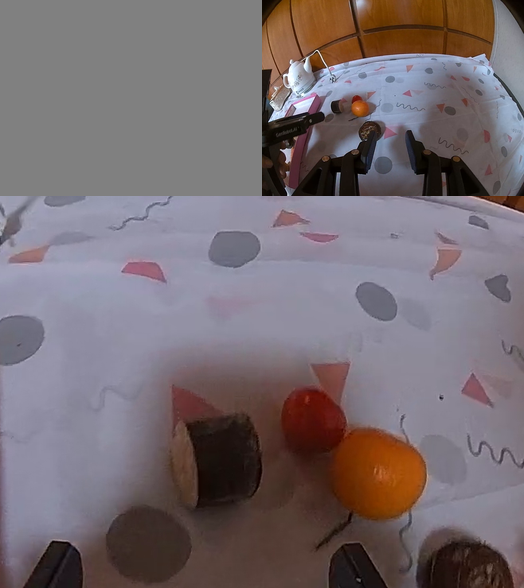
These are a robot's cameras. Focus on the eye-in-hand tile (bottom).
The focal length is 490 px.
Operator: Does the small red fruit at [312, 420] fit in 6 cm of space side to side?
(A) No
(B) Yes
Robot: B
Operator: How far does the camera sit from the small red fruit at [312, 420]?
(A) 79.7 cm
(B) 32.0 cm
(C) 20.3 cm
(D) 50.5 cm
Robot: C
